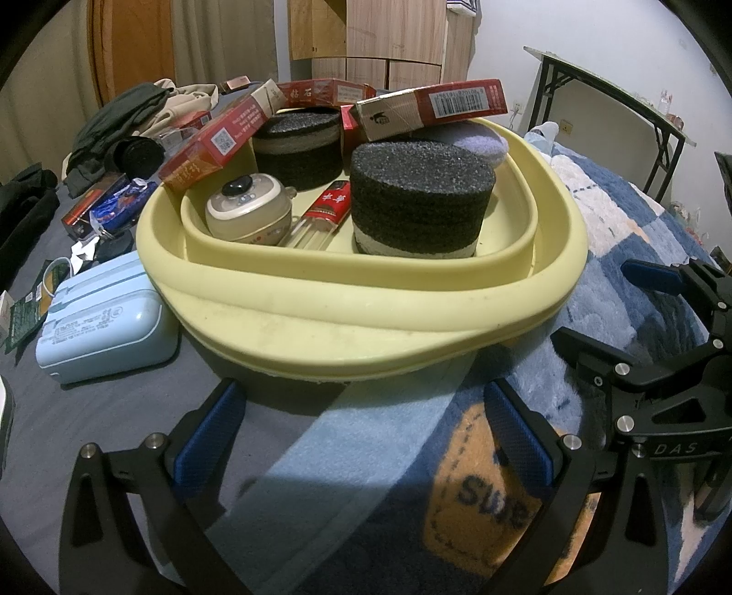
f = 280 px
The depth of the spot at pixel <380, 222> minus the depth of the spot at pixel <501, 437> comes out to 26 millimeters.
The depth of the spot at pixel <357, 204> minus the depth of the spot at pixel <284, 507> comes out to 42 millimeters.
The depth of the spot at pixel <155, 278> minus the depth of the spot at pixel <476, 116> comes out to -38 millimeters.
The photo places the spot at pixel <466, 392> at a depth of 100 millimeters.
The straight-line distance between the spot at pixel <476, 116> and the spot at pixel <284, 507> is 199 millimeters.
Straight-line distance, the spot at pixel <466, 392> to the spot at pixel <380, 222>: 75 millimeters.
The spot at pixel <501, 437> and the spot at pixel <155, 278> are 141 millimeters apart.
